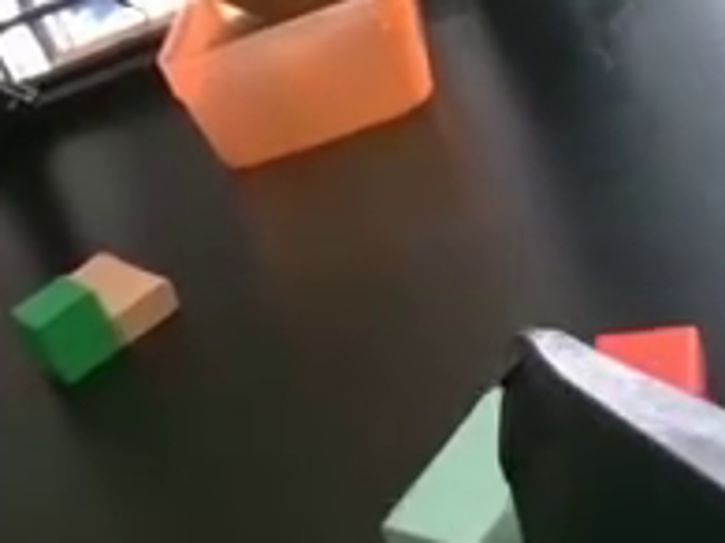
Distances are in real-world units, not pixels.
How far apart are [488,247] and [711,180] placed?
0.082 metres

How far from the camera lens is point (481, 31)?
66.0 centimetres

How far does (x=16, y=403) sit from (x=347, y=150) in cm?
20.3

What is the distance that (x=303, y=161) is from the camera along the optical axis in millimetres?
603

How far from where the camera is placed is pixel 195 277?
0.539m

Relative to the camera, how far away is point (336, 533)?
372 mm

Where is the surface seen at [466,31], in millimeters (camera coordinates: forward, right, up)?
(669, 54, 130)

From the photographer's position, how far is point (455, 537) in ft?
1.086

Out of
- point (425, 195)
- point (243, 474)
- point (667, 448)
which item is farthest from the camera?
point (425, 195)

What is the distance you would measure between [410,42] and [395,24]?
0.013 metres

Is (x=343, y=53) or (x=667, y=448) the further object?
(x=343, y=53)

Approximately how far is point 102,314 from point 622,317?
20.5 cm

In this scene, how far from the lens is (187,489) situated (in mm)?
412

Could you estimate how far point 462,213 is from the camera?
50.6cm

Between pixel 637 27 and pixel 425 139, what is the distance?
0.115 m

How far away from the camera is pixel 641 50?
574mm

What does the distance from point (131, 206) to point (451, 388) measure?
27.5 cm

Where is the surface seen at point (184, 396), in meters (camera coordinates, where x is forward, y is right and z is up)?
(0.462, -0.069, -0.047)

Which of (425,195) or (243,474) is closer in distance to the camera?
(243,474)

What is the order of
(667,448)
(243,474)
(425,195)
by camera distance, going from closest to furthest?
1. (667,448)
2. (243,474)
3. (425,195)

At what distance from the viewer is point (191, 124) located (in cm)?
70.6

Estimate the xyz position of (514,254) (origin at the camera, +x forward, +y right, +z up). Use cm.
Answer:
(46.9, 5.4, 0.7)
